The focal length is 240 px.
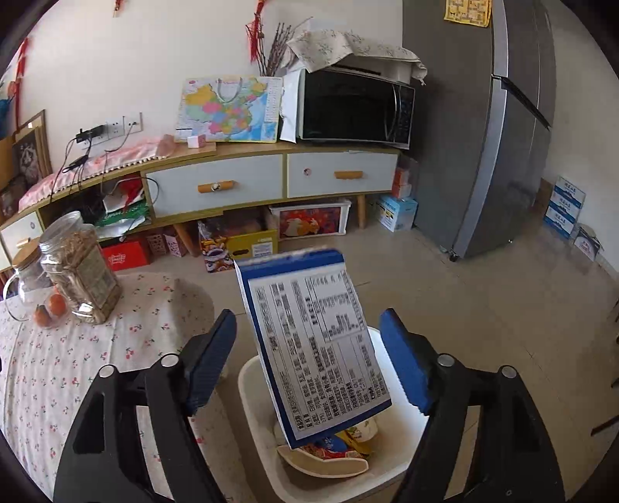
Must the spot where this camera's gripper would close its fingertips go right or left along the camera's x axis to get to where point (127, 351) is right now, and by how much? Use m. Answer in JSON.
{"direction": "left", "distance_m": 0.235}

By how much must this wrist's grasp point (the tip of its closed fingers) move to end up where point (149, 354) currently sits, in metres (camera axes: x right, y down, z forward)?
(-0.201, 0.091, 0.100)

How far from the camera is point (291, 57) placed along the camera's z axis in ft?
2.006

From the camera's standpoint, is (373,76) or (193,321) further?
(373,76)

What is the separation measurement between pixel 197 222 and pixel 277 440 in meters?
0.749

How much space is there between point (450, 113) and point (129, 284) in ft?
3.817

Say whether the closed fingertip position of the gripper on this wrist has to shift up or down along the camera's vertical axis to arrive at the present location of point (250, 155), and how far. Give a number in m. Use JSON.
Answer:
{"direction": "up", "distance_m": 0.355}

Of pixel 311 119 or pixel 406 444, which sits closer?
pixel 406 444

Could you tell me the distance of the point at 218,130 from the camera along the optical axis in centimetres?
78.6

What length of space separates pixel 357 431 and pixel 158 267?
89.6 centimetres

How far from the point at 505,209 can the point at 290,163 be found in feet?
3.289

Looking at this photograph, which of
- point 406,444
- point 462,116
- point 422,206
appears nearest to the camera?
point 406,444

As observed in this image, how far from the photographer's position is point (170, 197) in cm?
68.8

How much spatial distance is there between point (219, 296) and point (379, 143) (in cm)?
79.9

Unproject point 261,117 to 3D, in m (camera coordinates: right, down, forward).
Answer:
(-0.186, -0.517, 0.798)

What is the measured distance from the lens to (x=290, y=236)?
101.1 centimetres

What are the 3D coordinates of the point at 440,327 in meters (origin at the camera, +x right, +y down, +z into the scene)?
(0.420, 0.239, 0.660)

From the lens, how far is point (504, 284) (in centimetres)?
81.2

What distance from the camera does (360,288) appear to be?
80.3 centimetres

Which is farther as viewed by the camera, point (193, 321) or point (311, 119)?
point (311, 119)

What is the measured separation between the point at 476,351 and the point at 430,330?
0.183 m

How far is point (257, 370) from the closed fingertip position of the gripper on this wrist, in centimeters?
21.9

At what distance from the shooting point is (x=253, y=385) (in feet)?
0.940

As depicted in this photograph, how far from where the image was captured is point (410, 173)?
102.3cm

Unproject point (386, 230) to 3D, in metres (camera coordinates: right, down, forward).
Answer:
(0.374, -0.107, 1.120)

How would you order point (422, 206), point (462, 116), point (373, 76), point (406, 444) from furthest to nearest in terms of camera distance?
point (422, 206) > point (462, 116) > point (373, 76) > point (406, 444)

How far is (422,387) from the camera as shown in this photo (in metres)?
0.065
